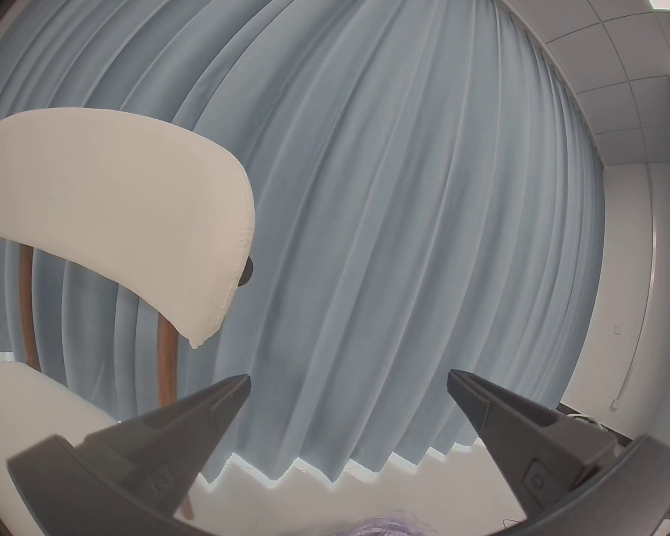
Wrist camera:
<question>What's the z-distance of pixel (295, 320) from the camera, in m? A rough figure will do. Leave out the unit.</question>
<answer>0.48</answer>
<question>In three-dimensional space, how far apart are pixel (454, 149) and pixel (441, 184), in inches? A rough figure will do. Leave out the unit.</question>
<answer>5</answer>
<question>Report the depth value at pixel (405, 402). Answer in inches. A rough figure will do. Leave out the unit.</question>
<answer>23</answer>
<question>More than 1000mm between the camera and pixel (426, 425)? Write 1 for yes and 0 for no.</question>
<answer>0</answer>
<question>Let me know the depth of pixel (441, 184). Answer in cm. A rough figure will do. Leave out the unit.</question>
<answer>50</answer>
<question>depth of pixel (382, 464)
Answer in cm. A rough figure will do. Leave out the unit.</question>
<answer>58</answer>
